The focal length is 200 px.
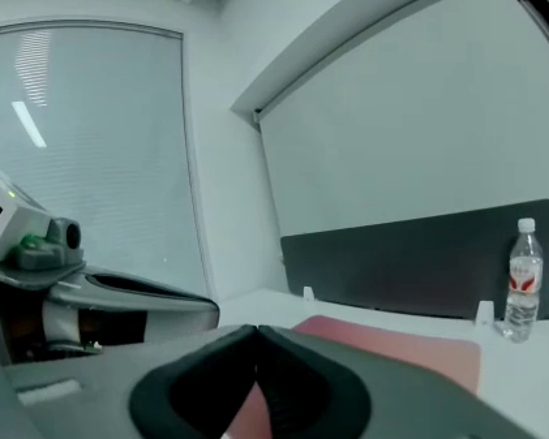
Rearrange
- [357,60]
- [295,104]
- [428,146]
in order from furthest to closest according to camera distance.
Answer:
[295,104]
[357,60]
[428,146]

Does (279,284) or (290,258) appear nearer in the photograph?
(290,258)

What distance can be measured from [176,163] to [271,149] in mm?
502

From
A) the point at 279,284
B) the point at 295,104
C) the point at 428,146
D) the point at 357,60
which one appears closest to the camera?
the point at 428,146

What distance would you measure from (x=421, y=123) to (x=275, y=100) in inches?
28.79

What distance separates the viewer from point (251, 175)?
1.050 m

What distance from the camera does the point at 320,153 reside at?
82.4 centimetres

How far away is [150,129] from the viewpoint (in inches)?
30.46

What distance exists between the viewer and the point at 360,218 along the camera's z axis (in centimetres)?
71.9

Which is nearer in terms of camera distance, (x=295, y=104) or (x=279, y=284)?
(x=295, y=104)

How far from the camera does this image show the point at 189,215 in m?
0.843

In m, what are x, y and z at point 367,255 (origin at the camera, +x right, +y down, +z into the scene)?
(0.258, 0.099, 0.519)

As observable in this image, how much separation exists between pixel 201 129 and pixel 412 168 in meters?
0.933

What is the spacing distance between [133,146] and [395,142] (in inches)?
40.49

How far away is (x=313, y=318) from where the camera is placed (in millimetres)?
558

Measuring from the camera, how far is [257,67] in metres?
0.829

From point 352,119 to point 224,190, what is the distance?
0.647m

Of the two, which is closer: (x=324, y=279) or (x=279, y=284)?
(x=324, y=279)

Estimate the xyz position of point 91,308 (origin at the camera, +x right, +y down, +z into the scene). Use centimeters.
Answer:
(-8.7, 4.3, 6.7)

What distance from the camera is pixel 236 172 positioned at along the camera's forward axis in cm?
100.1

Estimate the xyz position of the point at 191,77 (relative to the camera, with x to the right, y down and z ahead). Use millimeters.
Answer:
(-450, -802, 911)

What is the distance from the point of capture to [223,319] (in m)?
0.643

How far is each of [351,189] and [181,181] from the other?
2.393ft
